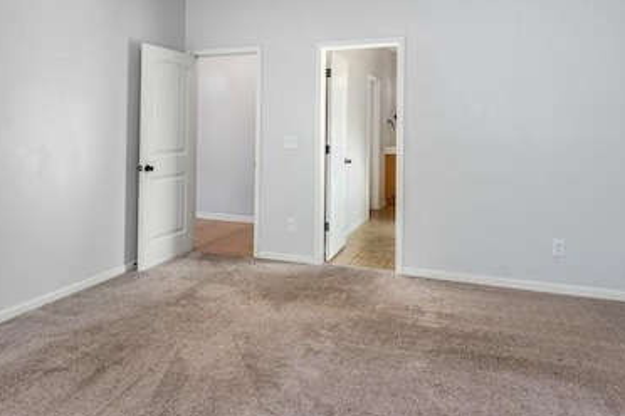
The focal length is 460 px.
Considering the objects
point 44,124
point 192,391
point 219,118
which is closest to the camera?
point 192,391

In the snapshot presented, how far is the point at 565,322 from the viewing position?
9.94ft

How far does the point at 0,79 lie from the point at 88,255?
145 cm

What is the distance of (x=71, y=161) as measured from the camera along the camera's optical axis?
132 inches

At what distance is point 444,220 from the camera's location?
3800mm

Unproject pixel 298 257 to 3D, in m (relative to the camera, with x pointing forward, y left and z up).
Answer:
(4.33, 0.14, -0.43)

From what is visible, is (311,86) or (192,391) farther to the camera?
(311,86)

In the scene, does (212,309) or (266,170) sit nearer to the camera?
(212,309)

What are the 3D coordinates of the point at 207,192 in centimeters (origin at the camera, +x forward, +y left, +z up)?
(670, 154, 27)

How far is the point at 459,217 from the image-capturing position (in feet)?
12.3

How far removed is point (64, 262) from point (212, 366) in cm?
167

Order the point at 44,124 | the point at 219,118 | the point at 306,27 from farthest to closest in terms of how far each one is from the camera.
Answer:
the point at 219,118, the point at 306,27, the point at 44,124

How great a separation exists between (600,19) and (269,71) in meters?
2.69

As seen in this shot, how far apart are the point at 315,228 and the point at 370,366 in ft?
6.22

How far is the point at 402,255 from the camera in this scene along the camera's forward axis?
3.96m

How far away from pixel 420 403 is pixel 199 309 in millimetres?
1638

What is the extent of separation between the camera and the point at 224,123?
6.54 metres

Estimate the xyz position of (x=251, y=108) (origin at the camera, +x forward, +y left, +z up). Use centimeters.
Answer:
(637, 88, 145)

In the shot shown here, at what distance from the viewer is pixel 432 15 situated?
3609 millimetres

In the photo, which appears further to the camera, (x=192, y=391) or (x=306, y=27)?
(x=306, y=27)

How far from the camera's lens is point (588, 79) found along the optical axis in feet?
10.8

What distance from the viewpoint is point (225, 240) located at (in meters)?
5.26

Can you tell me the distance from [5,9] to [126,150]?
1419mm
